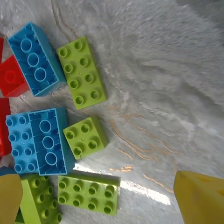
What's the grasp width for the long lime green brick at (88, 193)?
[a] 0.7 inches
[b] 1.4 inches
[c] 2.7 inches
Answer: b
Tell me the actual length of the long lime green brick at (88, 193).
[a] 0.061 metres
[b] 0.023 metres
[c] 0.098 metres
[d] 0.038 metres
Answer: a
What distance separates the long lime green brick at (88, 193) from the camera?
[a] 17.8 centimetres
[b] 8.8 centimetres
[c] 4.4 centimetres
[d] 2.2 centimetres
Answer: a
